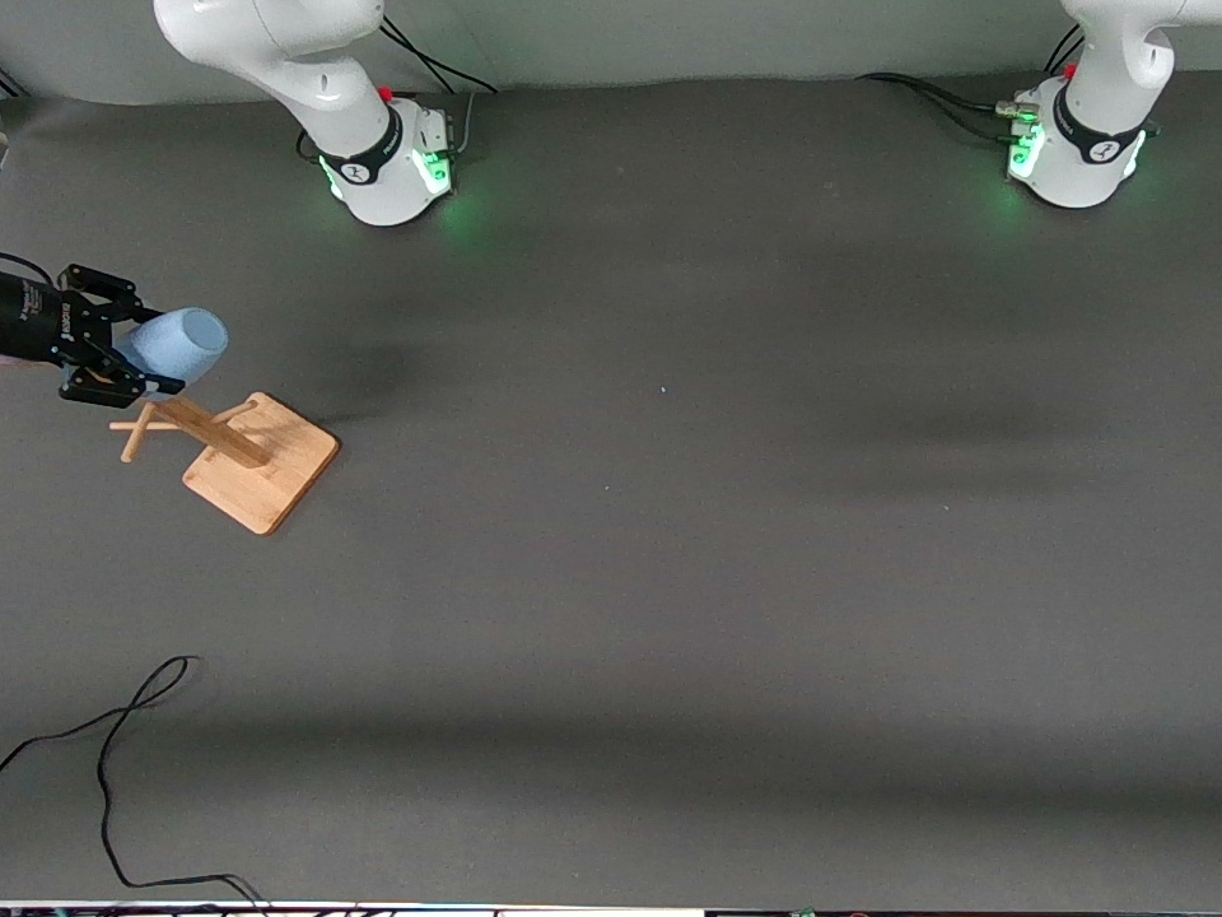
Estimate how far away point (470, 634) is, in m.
1.043
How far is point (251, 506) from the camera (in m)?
1.101
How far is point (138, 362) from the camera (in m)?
0.825
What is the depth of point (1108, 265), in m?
1.187
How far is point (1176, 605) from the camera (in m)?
1.017
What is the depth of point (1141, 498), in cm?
106.7
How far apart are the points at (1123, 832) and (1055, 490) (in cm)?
40.4
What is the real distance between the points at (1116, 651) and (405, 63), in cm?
133.8
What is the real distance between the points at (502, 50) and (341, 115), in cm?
32.9
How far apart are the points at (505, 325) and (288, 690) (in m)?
0.556
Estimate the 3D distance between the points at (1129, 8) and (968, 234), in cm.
35.2
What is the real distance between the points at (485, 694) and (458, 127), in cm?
87.3
